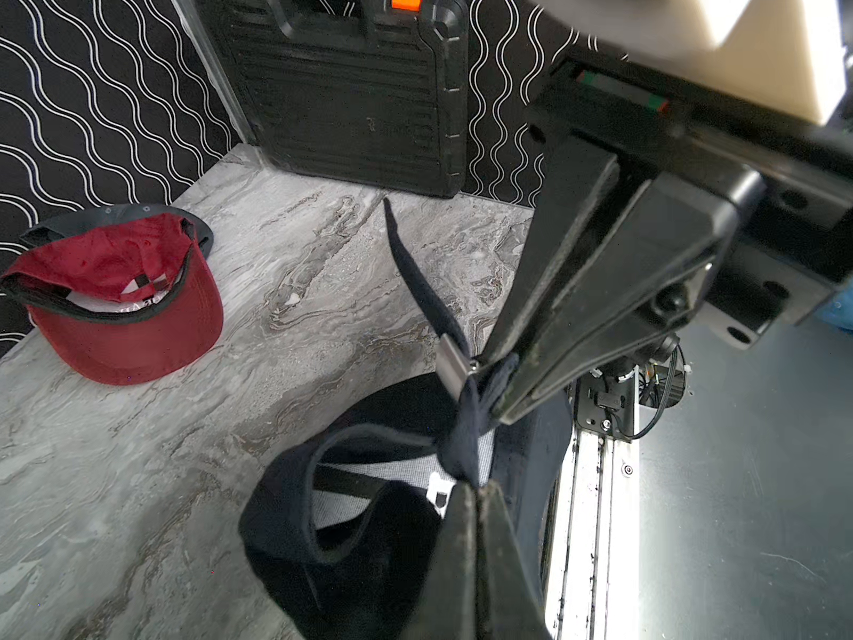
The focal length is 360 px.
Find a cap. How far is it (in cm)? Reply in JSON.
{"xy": [140, 261], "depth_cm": 50.6}
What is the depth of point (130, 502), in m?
0.38
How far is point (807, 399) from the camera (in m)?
0.48
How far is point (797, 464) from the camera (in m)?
0.43
